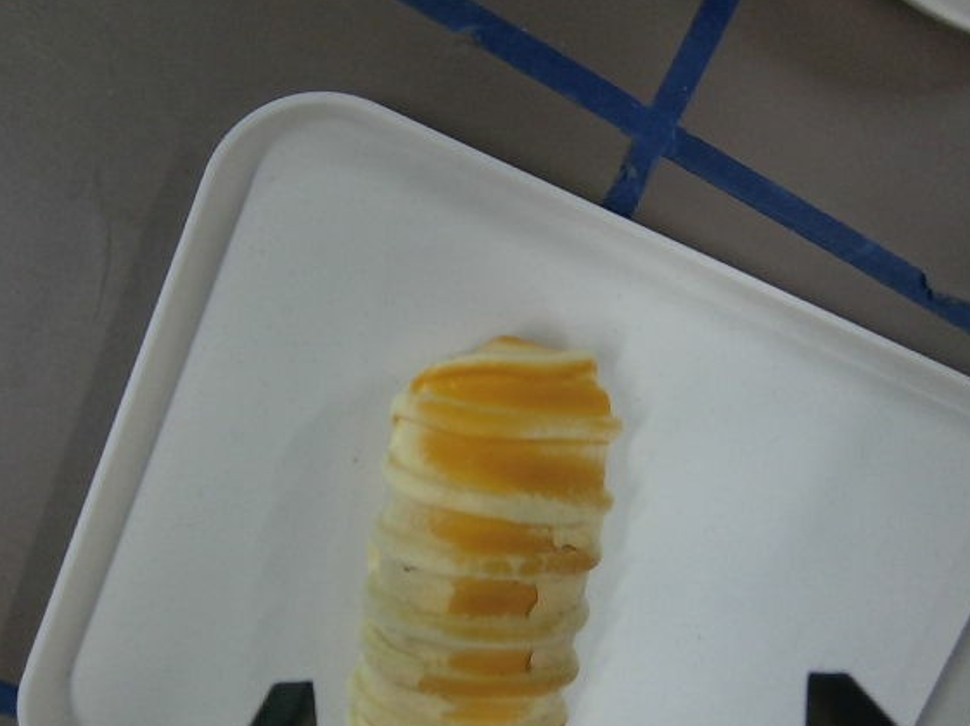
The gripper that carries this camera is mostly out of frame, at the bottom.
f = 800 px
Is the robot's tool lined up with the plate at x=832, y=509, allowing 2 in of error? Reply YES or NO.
NO.
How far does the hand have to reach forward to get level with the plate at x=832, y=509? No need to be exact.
12 cm.
